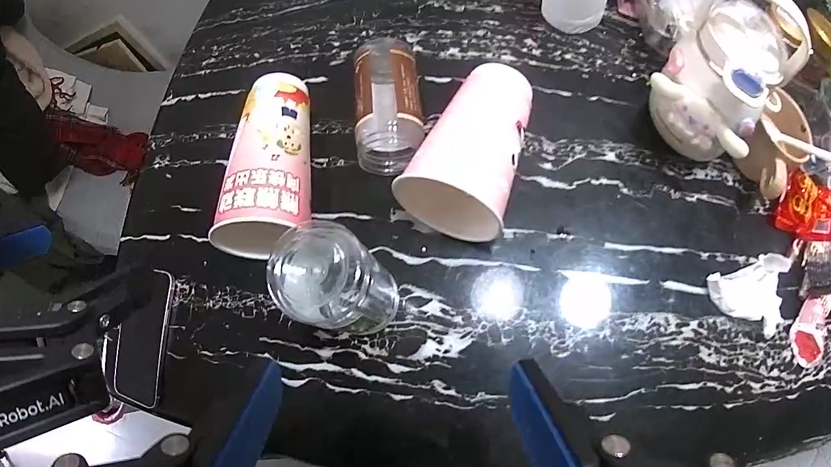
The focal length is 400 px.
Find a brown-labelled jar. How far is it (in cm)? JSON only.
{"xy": [387, 104], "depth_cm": 31.8}
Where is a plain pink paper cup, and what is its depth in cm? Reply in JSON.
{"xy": [465, 156], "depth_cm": 27.2}
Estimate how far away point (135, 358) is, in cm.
36.6
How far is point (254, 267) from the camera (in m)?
0.37
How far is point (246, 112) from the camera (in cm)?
33.6
